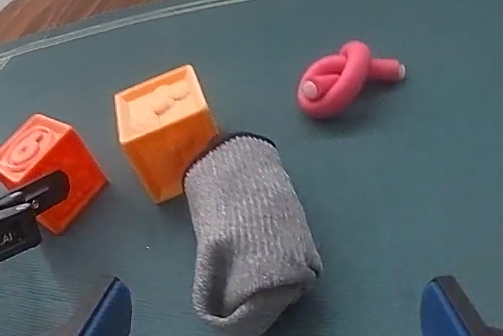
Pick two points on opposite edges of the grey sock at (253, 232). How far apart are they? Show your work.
Real size ≈ 4.9 cm
Endpoints: (195, 253), (305, 214)
Size in the image = √((305 − 195)² + (253 − 214)²) = 117 px
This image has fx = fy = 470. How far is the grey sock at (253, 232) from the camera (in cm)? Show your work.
Distance = focal length × real size / size in the image = 470 × 4.9 / 117 = 19.7 cm
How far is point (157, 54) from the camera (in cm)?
44.1
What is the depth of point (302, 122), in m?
0.318
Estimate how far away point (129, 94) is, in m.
0.294
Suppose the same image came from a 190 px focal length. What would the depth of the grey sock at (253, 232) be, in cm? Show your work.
Distance = focal length × real size / size in the image = 190 × 4.9 / 117 = 8.0 cm
